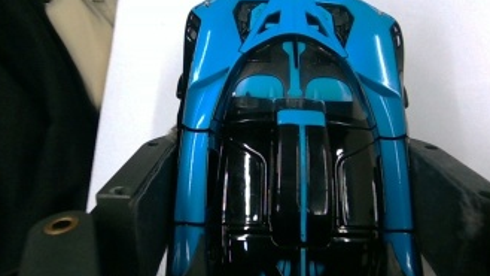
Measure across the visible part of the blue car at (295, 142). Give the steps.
Real size: about 5.4 cm
Edge pixels: (179, 141), (405, 144)
Apparent size = sqrt((405 - 179)^2 + (144 - 141)^2) = 226 px
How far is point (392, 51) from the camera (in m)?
0.086
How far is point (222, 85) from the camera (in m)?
0.082
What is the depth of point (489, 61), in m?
0.121
